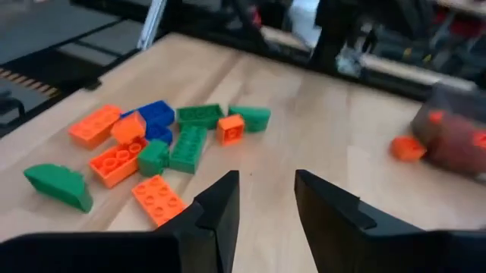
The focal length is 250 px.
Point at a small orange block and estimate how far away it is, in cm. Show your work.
Position in the image: (161, 202)
Edge pixels: (145, 209), (170, 189)
Size in the image = √((170 − 145)² + (209 − 189)²) = 32 px
Actual size ≈ 3.0 cm
Distance from the camera = focal length × actual size ÷ size in the image = 250 × 3.0 ÷ 32 = 23.4 cm
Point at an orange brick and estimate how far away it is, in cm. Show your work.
Position in the image: (129, 128)
Edge pixels: (123, 118), (134, 138)
Size in the image = √((134 − 123)² + (138 − 118)²) = 23 px
Actual size ≈ 2.7 cm
Distance from the camera = focal length × actual size ÷ size in the image = 250 × 2.7 ÷ 23 = 29.3 cm
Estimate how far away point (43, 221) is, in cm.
23.1
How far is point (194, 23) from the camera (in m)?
0.60
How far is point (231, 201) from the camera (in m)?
0.08
